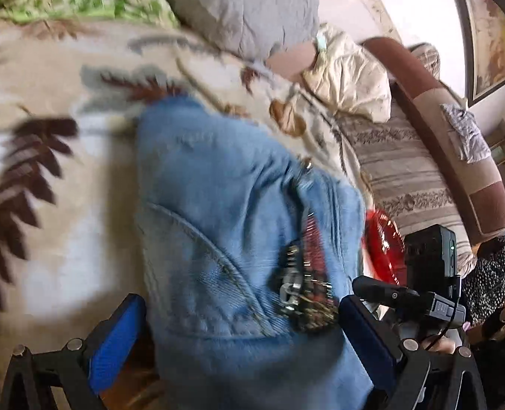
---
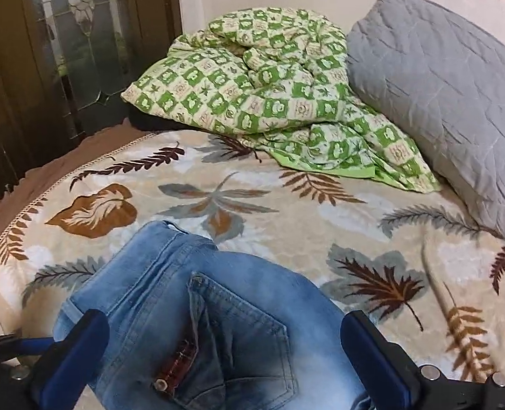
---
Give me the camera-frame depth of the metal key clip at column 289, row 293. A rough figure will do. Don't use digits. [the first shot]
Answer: Ten centimetres
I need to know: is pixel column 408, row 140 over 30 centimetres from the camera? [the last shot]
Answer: Yes
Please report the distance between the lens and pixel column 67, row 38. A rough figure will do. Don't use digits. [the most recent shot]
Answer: Sixty-nine centimetres
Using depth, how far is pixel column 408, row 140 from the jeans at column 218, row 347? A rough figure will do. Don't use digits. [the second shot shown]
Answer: Forty-eight centimetres
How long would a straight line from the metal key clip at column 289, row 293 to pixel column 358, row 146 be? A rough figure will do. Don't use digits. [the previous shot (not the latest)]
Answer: Seventy-one centimetres
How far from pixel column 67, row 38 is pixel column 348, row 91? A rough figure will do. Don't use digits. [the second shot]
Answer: Eighty-seven centimetres
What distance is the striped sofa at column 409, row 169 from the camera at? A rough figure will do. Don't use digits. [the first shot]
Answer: Sixty-one centimetres
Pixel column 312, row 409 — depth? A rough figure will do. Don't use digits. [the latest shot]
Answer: Eighteen centimetres
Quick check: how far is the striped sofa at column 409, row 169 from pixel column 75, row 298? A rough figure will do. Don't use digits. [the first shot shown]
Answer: Eighty-one centimetres
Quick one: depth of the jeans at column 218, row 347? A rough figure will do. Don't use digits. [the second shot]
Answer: Twenty-one centimetres
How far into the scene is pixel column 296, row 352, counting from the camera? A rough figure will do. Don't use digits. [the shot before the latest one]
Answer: Nine centimetres
